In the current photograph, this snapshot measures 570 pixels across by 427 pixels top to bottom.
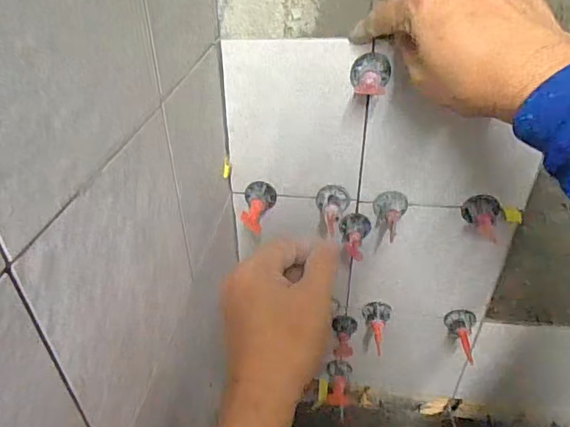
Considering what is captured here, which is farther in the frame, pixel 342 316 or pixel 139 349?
pixel 342 316

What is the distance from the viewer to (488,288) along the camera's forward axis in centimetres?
50.0

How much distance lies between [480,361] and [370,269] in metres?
0.202

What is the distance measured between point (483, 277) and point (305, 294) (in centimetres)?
27.5

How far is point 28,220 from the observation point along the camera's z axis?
0.524 feet

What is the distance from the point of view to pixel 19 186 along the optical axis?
15.3cm

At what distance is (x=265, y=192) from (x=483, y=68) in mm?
243

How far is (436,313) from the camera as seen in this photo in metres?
0.533

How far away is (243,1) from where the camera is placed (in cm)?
38.8

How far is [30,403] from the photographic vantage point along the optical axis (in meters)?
0.166

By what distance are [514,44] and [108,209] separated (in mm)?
227

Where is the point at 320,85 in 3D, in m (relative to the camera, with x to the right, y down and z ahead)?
(0.029, -0.109, 0.398)

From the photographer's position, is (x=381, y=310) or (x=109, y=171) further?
(x=381, y=310)

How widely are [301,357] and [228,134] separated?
0.237 meters

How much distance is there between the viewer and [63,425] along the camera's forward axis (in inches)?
7.45

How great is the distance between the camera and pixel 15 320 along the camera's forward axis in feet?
0.509

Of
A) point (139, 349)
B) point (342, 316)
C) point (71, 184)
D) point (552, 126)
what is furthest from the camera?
point (342, 316)

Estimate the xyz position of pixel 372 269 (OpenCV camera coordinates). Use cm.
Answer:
(9.7, 6.4, 51.2)

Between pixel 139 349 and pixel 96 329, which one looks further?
pixel 139 349

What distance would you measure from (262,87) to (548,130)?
232 mm

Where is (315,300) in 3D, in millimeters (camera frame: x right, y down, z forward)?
(20, 58, 299)

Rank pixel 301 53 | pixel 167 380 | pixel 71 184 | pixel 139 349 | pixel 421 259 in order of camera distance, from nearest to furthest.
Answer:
pixel 71 184 < pixel 139 349 < pixel 167 380 < pixel 301 53 < pixel 421 259

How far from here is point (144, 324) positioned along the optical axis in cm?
26.6
